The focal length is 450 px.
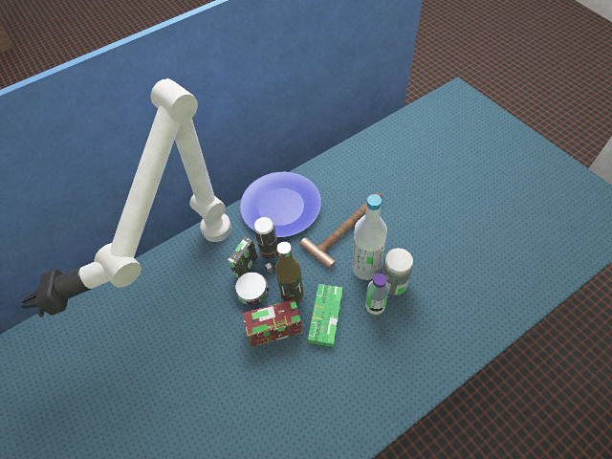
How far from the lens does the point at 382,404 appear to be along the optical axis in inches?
40.46

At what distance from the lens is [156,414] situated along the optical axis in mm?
1041

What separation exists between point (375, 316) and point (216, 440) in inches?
18.37

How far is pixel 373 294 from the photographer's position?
1.05 m

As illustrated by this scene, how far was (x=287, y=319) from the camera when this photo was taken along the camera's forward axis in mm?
1072

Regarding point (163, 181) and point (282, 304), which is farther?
point (163, 181)

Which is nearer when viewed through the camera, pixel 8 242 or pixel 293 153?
pixel 8 242

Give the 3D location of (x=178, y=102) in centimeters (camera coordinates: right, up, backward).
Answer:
(-25.0, 24.9, -89.2)

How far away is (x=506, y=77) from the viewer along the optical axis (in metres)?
2.48

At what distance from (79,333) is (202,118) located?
0.69 m

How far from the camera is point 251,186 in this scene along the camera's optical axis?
1.37 meters

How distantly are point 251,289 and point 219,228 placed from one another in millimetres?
215

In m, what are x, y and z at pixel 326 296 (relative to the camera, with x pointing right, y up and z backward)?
(0.052, -0.171, -1.154)

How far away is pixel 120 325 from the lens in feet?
3.82

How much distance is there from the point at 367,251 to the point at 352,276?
0.15m

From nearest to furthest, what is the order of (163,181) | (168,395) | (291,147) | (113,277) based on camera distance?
(113,277) < (168,395) < (163,181) < (291,147)

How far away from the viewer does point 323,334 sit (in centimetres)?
110.1
